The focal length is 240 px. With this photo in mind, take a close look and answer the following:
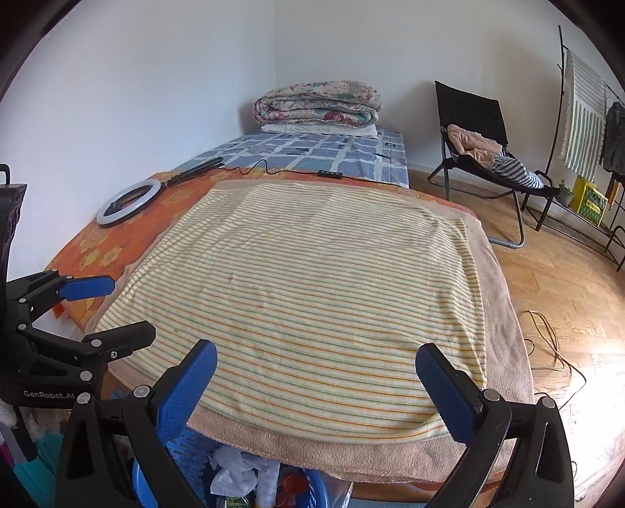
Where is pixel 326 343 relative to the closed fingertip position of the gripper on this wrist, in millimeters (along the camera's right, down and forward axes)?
(12, 42, 125)

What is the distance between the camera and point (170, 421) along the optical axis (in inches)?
2.37

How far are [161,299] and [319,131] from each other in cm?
126.0

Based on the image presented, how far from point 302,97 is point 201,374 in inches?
55.67

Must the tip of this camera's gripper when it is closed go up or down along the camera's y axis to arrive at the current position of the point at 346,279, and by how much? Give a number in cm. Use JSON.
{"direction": "up", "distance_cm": 2.6}

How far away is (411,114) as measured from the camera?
136.3cm

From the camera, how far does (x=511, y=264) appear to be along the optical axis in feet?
2.740

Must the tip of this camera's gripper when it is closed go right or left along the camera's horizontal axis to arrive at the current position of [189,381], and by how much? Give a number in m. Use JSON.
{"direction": "left", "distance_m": 0.051}

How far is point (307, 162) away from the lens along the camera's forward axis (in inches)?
31.07

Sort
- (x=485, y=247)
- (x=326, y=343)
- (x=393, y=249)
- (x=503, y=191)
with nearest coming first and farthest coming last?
(x=326, y=343)
(x=393, y=249)
(x=485, y=247)
(x=503, y=191)

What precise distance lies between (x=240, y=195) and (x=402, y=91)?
1573 mm

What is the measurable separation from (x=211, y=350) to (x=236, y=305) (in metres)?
0.196

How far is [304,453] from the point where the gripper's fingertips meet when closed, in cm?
13.6

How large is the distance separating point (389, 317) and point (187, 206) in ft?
1.716

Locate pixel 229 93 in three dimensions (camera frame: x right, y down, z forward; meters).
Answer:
(-0.488, -1.021, 1.041)

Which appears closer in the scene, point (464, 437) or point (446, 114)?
point (464, 437)

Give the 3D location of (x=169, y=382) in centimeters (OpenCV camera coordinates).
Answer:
(-5.4, 4.2, 7.1)

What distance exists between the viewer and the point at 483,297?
1.018 feet

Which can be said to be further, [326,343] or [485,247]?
[485,247]

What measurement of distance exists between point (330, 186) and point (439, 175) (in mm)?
1444

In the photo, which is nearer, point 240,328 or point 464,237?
point 240,328

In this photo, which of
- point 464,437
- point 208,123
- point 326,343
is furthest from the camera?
point 208,123

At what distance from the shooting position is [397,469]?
15.7 cm

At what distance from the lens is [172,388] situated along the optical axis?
0.069 meters

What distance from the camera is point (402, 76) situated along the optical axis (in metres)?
1.192

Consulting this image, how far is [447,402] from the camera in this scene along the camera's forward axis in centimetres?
7.3

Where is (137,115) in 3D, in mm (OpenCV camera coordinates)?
(-680, -601, 586)
